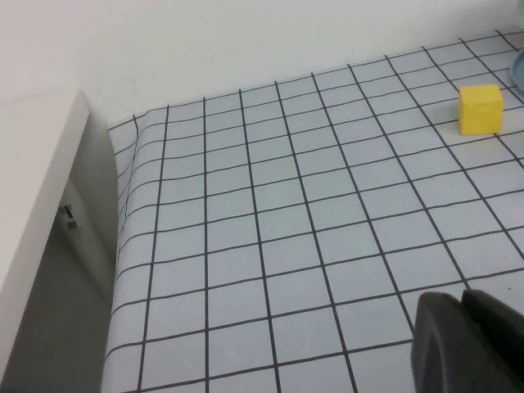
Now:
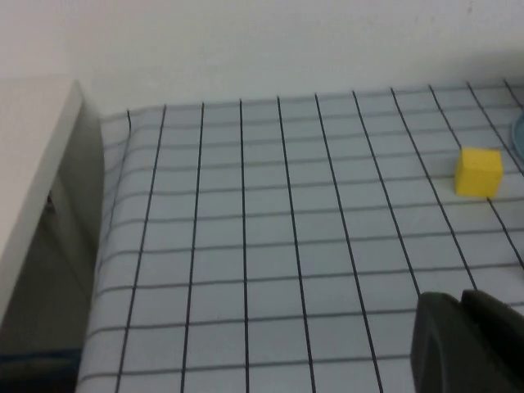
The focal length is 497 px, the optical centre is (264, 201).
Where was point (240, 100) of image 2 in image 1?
[239, 90]
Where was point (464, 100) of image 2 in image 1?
[459, 53]
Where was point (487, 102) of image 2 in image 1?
[482, 52]
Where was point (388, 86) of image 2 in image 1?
[381, 54]
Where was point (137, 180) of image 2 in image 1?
[147, 172]
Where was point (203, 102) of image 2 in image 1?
[204, 97]
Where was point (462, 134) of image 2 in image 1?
[460, 82]
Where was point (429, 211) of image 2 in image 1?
[436, 154]
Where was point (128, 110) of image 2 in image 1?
[134, 114]
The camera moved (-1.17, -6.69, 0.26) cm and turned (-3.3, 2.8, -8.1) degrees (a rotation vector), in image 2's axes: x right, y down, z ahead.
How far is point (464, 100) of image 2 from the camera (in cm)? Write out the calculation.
Same point in image 1: (459, 53)
Lens distortion: small
Corrected for the turn = (459, 53) rotated by (3.3, -2.8, 8.1) degrees = (455, 52)
Shift in y = 52 − 100 = -48 px
Pixels from centre = 52 − 201 = -149 px
Depth = (focal length × move down − pixels from centre × move ahead) / shift = (497 × (-6.69) − (-149) × 0.26) / (-48) = (-3324.93 − (-38.74)) / (-48) = -3286.19 / (-48) = 68.5 cm
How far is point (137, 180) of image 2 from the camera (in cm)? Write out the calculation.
Same point in image 1: (147, 172)
Lens distortion: small
Corrected for the turn = (147, 172) rotated by (3.3, -2.8, 8.1) degrees = (128, 124)
Shift in y = 124 − 180 = -56 px
Pixels from centre = 124 − 201 = -77 px
Depth = (focal length × move down − pixels from centre × move ahead) / shift = (497 × (-6.69) − (-77) × 0.26) / (-56) = (-3324.93 − (-20.02)) / (-56) = -3304.91 / (-56) = 59.0 cm
